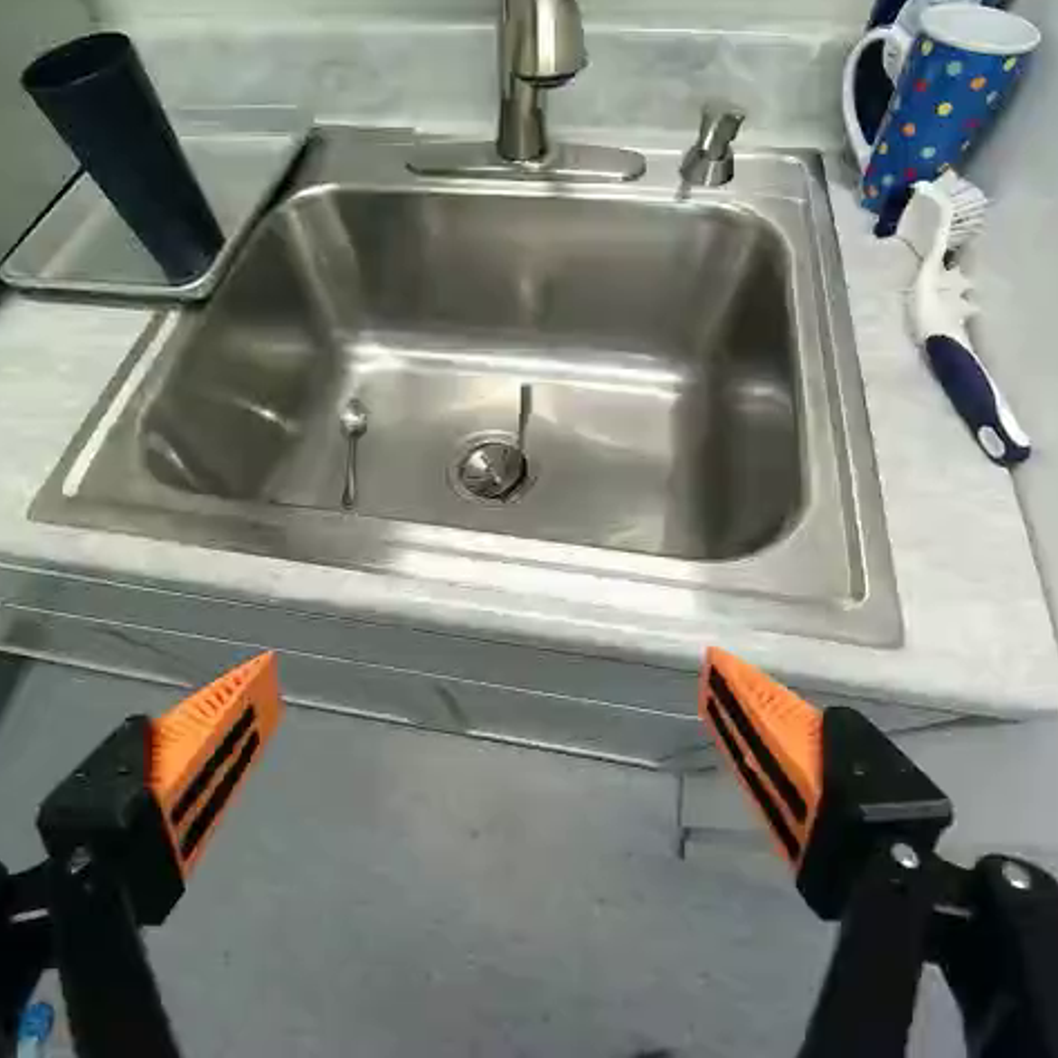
The dark cup — how wide is it in reality? Answer in a sentence.

It measures about 7.4 centimeters.

Of the blue dotted mug and the faucet located at (x=542, y=27), which one is farther from the camera? Tell me briefly.

the blue dotted mug

The dark cup is how far from the camera? Tell me briefly.

38.0 centimeters, roughly.

